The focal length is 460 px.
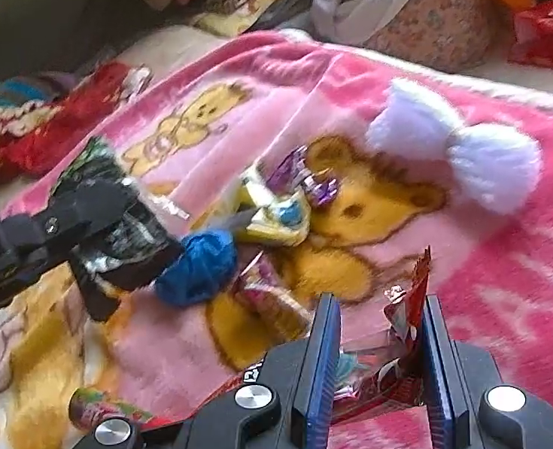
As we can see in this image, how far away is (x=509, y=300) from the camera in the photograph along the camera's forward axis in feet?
0.744

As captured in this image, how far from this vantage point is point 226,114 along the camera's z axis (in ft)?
1.982

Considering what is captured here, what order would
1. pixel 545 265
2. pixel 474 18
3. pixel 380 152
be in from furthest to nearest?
pixel 474 18, pixel 380 152, pixel 545 265

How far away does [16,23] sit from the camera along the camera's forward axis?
177.7cm

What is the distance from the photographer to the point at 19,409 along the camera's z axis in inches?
14.06

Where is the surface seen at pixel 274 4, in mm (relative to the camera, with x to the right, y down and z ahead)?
(-35, -820, 1609)

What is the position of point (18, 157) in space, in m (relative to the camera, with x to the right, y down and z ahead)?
(-0.707, -0.162, 1.097)

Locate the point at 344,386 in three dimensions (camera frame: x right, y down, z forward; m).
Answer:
(0.016, 0.041, 0.110)

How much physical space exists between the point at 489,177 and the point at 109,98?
964 mm

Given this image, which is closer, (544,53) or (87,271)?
(87,271)

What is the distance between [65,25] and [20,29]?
0.233 m

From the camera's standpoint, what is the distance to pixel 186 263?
338mm

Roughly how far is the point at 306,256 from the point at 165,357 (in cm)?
12.6

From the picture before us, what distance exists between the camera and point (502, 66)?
129.8 cm

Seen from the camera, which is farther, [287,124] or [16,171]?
[16,171]

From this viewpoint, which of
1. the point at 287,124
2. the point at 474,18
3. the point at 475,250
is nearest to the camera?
the point at 475,250

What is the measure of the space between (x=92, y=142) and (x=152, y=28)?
6.186 ft

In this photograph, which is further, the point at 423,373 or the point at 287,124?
the point at 287,124

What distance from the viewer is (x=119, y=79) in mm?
1073

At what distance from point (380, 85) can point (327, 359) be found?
389mm

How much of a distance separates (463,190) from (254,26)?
4.965 ft

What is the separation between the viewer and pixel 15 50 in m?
1.796

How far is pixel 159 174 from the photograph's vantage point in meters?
0.560
